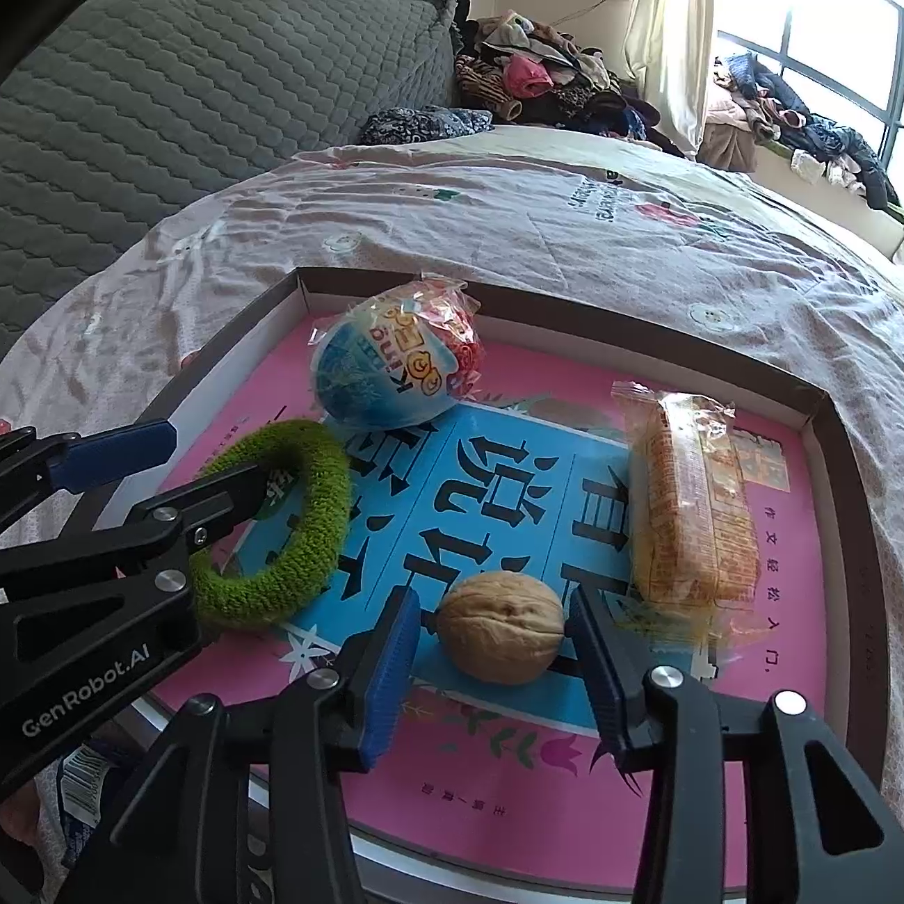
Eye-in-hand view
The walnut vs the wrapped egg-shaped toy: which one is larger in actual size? wrapped egg-shaped toy
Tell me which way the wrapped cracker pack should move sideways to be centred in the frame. left
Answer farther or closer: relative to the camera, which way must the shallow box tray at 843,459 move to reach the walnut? closer
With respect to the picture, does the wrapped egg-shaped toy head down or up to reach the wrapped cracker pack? down
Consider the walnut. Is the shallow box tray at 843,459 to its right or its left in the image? right
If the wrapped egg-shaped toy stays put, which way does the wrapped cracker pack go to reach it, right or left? left
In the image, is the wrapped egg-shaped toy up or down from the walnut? up
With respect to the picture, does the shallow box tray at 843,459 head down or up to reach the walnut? down
